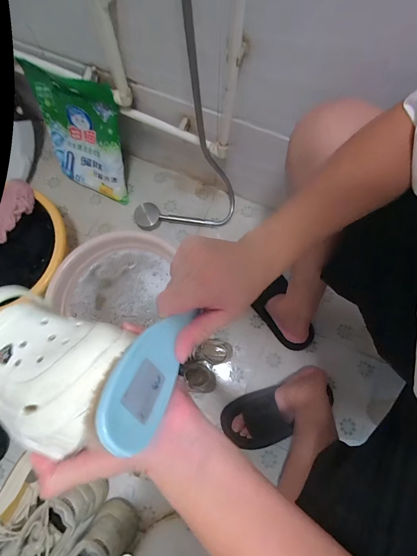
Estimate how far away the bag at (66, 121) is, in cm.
76.6
